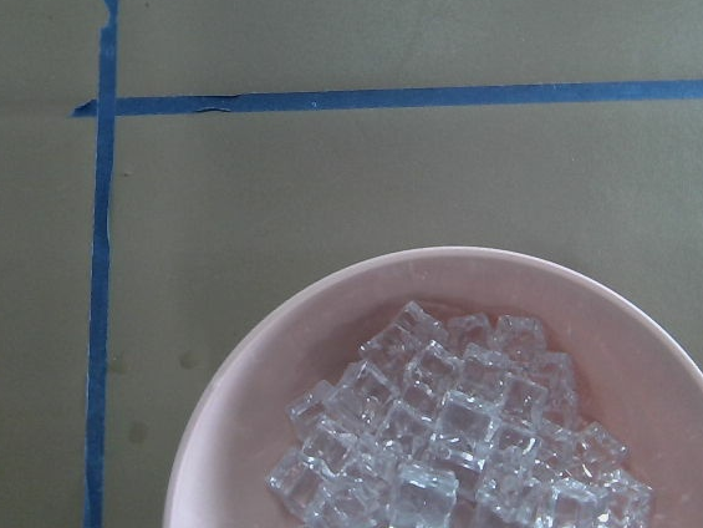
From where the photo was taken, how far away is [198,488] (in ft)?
0.698

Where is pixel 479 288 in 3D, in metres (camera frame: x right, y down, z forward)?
(0.051, 0.010, 0.229)

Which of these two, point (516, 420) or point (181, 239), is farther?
point (181, 239)

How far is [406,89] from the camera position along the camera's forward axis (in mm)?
311

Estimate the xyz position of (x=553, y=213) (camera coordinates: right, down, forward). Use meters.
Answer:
(0.106, -0.026, 0.300)

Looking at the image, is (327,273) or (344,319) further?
(327,273)

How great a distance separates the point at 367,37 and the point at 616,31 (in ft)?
0.440

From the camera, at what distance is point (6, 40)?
0.326 metres

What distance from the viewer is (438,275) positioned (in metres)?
0.220

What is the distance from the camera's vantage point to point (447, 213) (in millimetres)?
303

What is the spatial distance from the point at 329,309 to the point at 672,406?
5.19 inches

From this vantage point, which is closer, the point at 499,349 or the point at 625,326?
the point at 625,326

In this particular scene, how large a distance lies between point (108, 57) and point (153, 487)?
0.233 metres

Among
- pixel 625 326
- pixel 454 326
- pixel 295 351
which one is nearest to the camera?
pixel 625 326

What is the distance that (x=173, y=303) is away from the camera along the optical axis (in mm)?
307

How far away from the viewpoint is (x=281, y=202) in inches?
12.16

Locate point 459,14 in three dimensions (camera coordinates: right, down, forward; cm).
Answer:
(5.9, -13.6, 31.3)

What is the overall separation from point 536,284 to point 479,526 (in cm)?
10.6

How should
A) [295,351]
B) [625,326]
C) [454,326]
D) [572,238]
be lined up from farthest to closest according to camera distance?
[572,238], [454,326], [295,351], [625,326]

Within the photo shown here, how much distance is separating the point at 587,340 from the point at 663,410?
37 mm

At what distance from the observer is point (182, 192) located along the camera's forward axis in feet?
1.024

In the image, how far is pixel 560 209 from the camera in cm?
30.0

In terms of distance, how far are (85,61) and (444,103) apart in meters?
0.199
